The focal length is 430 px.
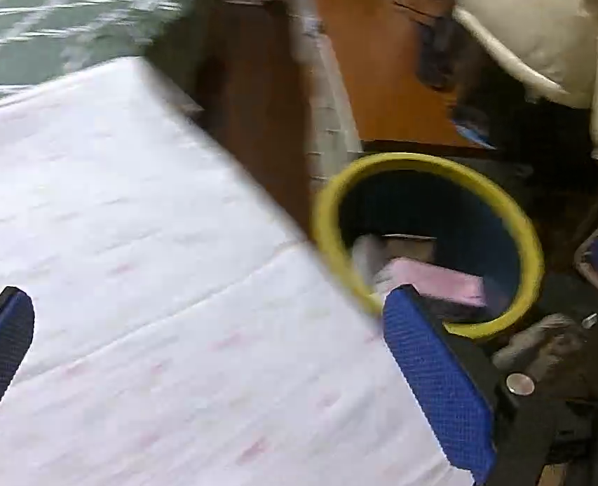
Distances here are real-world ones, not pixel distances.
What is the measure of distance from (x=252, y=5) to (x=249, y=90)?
1.20 meters

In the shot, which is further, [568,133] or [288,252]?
[568,133]

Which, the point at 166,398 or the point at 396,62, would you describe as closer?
the point at 166,398

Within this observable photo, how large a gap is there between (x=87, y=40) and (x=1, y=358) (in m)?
0.95

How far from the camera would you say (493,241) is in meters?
0.47

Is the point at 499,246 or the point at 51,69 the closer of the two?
the point at 499,246

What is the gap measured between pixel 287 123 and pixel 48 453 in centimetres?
173.4

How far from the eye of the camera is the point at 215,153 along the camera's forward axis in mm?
362

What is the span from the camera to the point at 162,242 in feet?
0.96

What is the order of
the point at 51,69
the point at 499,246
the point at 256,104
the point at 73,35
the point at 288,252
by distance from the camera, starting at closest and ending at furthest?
the point at 288,252 < the point at 499,246 < the point at 51,69 < the point at 73,35 < the point at 256,104

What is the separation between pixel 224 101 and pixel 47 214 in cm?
170.2

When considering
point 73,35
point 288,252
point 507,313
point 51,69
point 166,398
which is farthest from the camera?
point 73,35

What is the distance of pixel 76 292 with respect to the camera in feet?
0.84

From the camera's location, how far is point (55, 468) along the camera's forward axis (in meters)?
0.18

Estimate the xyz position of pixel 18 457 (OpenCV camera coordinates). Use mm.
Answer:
(-142, 127, 180)

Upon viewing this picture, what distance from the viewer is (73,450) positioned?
192mm

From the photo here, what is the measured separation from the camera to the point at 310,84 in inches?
59.03

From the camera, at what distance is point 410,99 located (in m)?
0.83

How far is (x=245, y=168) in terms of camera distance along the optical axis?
158.2 centimetres

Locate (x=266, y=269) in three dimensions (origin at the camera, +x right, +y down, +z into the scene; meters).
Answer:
(-0.022, 0.018, 0.293)

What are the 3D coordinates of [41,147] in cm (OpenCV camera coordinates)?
(-23.1, -8.2, 33.4)

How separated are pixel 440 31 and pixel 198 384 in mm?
887

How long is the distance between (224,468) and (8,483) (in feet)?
0.39
